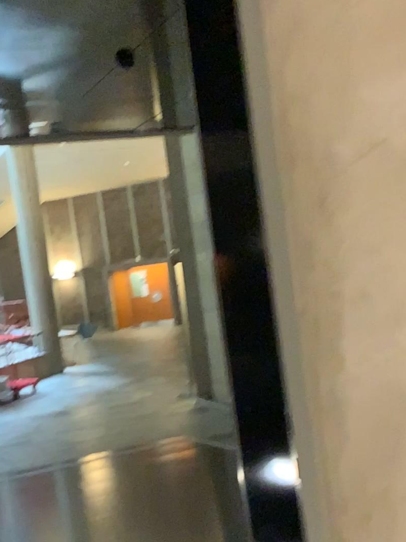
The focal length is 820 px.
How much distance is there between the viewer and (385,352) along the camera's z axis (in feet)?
5.40

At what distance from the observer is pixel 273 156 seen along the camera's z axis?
1816 mm

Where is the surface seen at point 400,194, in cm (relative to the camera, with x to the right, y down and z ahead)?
(37, -14, 158)

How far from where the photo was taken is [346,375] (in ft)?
5.67

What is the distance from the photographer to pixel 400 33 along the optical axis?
154cm

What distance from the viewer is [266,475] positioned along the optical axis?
1.99 m

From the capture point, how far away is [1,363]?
2.03 m

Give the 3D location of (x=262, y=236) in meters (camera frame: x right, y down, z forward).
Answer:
(0.14, -0.08, 1.89)

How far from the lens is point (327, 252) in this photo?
1.74 meters

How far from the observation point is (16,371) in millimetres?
2038

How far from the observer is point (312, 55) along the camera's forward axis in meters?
1.71

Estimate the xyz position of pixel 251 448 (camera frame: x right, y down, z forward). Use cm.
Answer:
(13, 46, 213)
